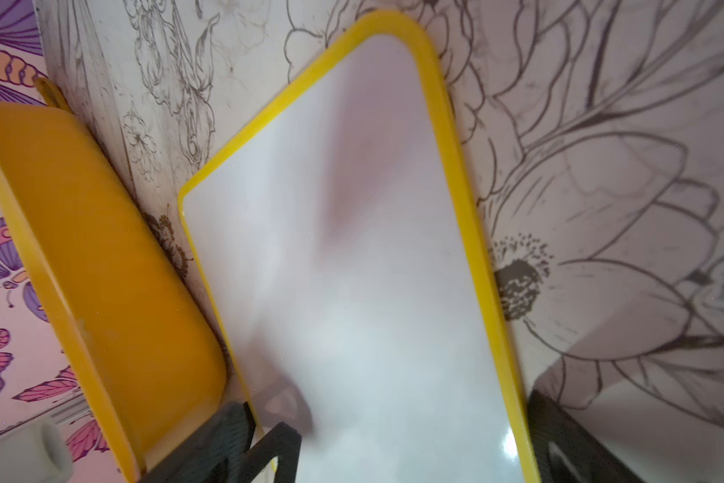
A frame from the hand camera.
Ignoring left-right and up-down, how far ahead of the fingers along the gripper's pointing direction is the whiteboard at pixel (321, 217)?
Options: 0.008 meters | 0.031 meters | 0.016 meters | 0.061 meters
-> 0.061 meters
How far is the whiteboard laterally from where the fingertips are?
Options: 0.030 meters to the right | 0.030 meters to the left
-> 0.030 meters to the left
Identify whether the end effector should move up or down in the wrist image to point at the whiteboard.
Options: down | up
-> up
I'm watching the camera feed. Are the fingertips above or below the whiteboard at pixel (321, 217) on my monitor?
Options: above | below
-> below
